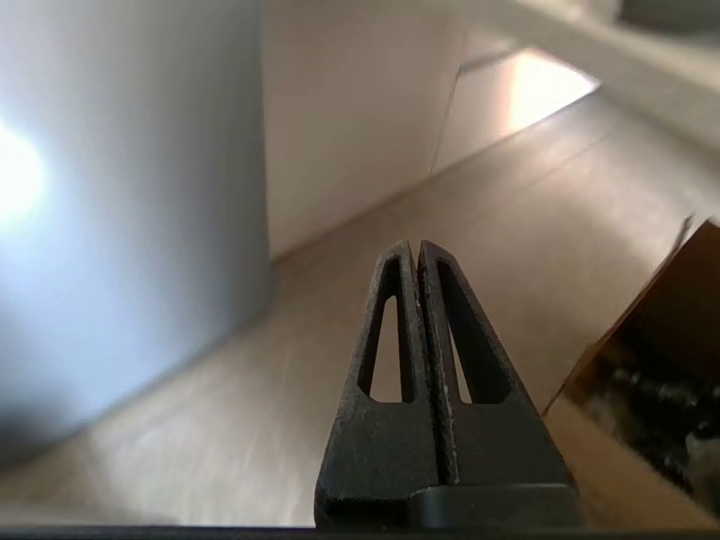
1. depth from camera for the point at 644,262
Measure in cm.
roughly 139.7 centimetres
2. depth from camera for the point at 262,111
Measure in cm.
roughly 75.9 centimetres
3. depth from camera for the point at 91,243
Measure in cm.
roughly 69.7 centimetres
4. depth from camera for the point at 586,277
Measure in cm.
roughly 134.6 centimetres
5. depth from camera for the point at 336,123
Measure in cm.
roughly 100.9 centimetres
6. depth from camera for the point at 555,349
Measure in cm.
roughly 117.7 centimetres
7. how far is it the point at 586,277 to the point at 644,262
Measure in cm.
roughly 21.1 centimetres
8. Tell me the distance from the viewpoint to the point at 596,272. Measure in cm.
roughly 136.2 centimetres
